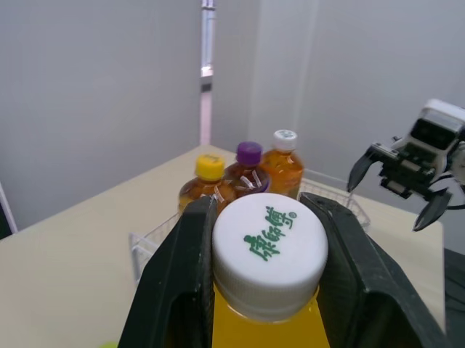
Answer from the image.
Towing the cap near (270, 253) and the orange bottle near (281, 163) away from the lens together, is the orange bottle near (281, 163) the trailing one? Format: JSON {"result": "no"}
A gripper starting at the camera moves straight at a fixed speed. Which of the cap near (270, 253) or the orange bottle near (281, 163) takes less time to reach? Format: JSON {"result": "the cap"}
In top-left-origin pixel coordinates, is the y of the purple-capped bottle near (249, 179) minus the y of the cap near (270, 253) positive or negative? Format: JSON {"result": "negative"}
